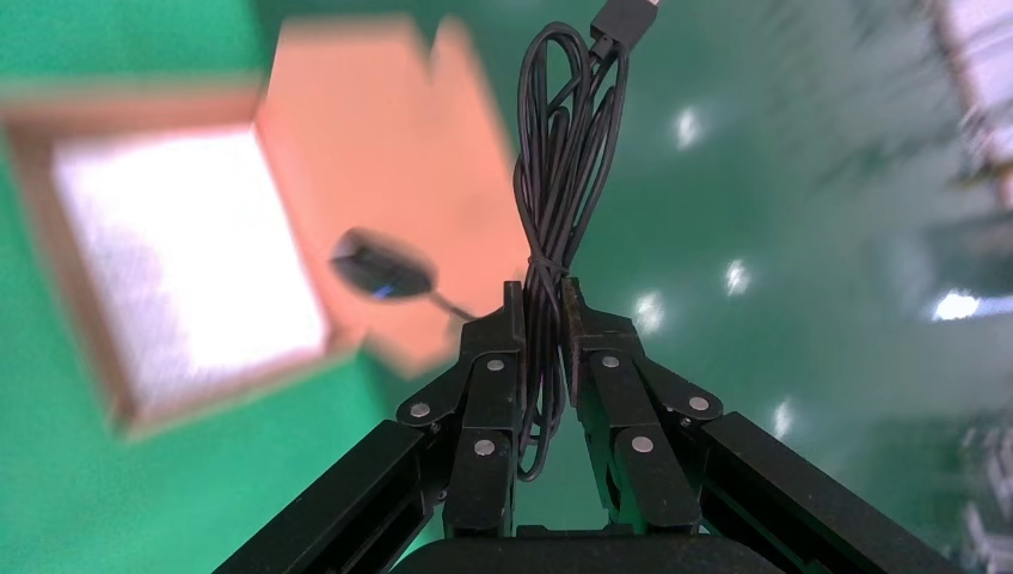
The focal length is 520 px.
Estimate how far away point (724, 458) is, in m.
0.090
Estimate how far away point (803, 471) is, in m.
0.083
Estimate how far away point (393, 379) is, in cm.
50.1
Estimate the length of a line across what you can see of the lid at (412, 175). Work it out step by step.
Real size ≈ 23.1 cm
Edge pixels: (292, 220), (506, 141)
Size in pixels = √((506 − 292)² + (220 − 141)²) = 228 px
